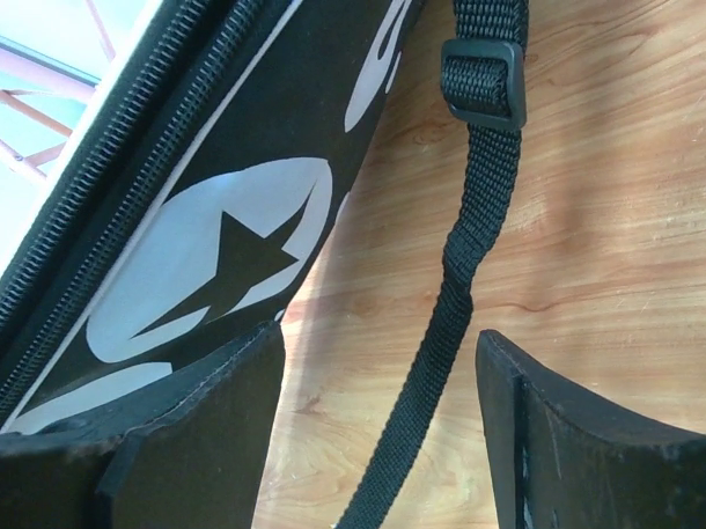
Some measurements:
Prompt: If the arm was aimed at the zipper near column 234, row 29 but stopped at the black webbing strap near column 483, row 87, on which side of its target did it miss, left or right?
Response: right

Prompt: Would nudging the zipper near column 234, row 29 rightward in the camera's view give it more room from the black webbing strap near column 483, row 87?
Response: no

